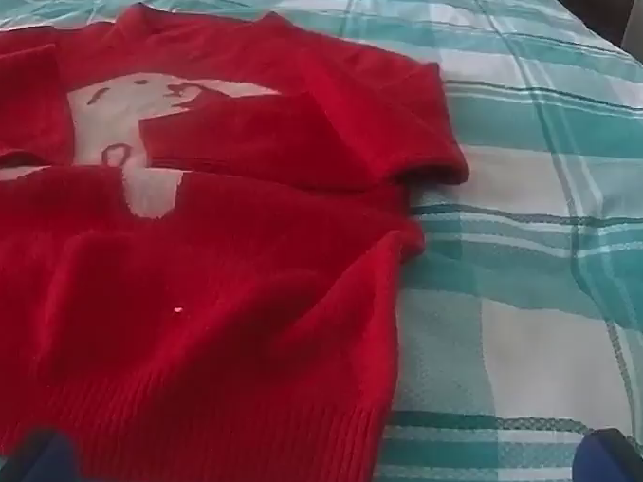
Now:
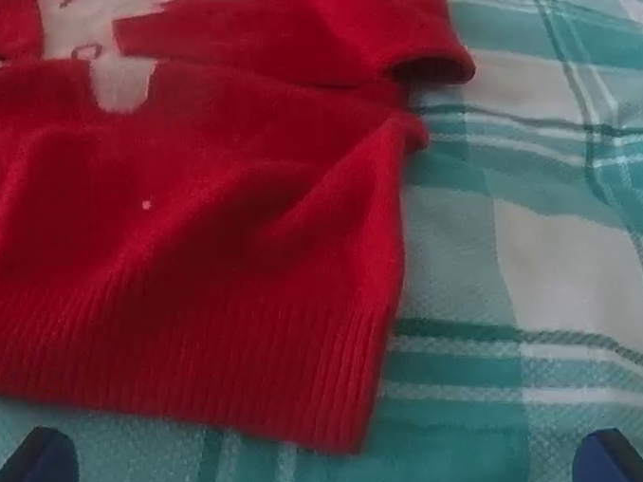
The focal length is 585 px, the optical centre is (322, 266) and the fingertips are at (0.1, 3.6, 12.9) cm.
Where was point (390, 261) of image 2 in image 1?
[386, 363]
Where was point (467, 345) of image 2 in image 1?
[452, 433]
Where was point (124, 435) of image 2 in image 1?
out of view
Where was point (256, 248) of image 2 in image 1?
[272, 351]
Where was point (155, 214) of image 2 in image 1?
[185, 319]
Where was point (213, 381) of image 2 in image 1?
[238, 466]
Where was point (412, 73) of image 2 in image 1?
[412, 177]
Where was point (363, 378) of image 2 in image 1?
[362, 463]
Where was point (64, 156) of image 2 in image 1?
[101, 259]
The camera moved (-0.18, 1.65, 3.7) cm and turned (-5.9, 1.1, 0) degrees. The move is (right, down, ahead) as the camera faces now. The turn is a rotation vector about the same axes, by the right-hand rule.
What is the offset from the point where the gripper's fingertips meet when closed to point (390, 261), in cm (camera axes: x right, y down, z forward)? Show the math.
Same point in image 1: (386, 363)
Lens distortion: small
Without the rotation = (386, 363) rotated by (5.9, -1.1, 0) degrees = (374, 302)
Parallax in y = 302 - 261 = 41 px
Pixels from centre = 302 - 266 = 36 px
Depth = (focal length * move down - pixels from centre * move ahead) / parallax = (585 * 1.65 - 36 * 3.7) / 41 = (965.25 - 133.2) / 41 = 832.05 / 41 = 20.3 cm
Right of the camera = (x - centre x) * depth / focal length = (390 - 322) * 20.3 / 585 = 2.4 cm
Down from the camera = (y - centre y) * depth / focal length = (261 - 266) * 20.3 / 585 = -0.2 cm
From the fingertips = (right, down, depth) - fingertips = (2.4, -0.2, 20.3) - (0.1, 3.6, 12.9) = (2.3, -3.8, 7.4) cm
Would the fingertips close on that exact spot? no
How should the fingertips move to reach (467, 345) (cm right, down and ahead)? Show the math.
Same point in image 1: (452, 433)
Lens distortion: too large to triangulate
Depth ~ 19.5 cm
Right of the camera ~ 5.0 cm
Down from the camera ~ 2.7 cm
From the fingertips = (right, down, depth) - fingertips = (5.0, 2.7, 19.5) - (0.1, 3.6, 12.9) = (4.9, -0.9, 6.6) cm
Would the fingertips close on that exact spot? no
